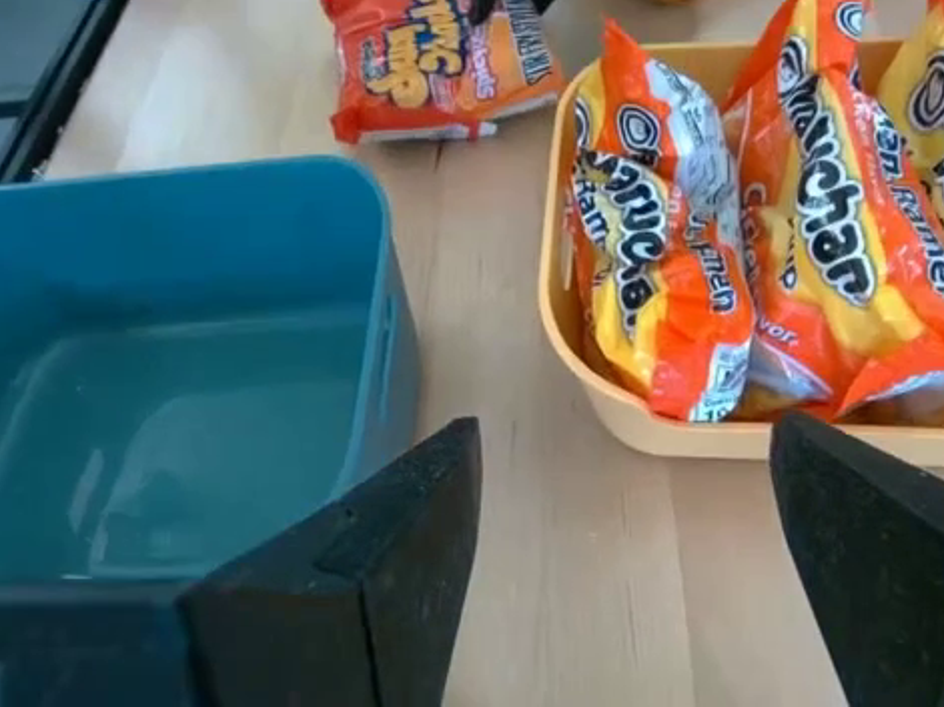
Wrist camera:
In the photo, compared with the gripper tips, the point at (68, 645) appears lower.
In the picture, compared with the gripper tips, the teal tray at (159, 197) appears higher.
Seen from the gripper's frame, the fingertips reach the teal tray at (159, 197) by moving 154 mm left, 24 mm up and 143 mm forward.
